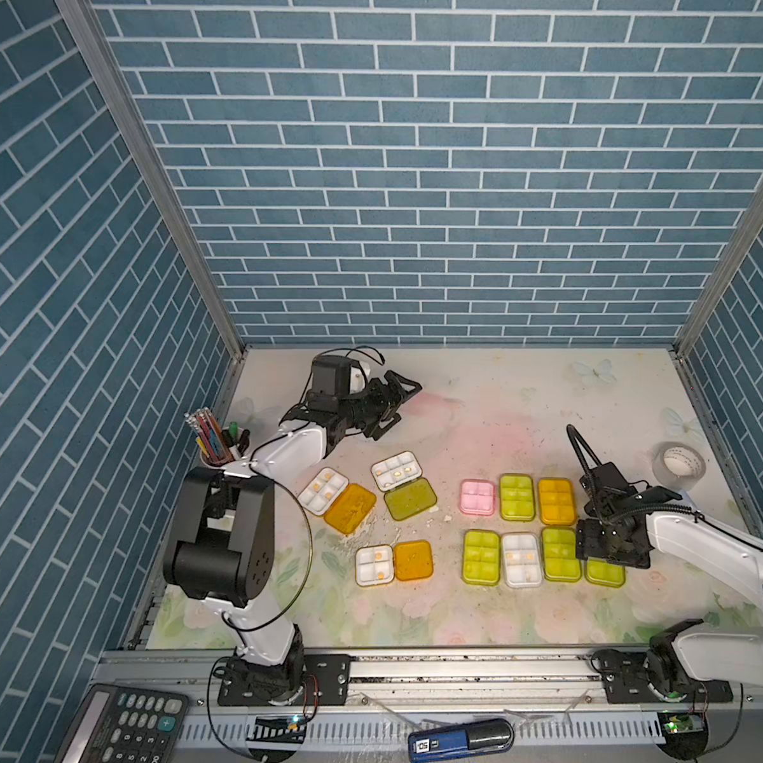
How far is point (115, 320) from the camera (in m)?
0.81
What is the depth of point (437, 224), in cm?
99.9
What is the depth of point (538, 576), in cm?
85.5
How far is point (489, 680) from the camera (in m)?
0.77
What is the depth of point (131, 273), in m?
0.85
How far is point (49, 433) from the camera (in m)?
0.67
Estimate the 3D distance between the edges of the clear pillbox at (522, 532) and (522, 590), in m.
0.10
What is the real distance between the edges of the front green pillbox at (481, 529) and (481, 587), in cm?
10.4
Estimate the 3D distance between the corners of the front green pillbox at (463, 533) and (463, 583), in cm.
9.1
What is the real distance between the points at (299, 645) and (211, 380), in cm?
71.9
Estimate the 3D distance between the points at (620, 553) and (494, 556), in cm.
23.1
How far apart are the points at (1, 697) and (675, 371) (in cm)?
138.2
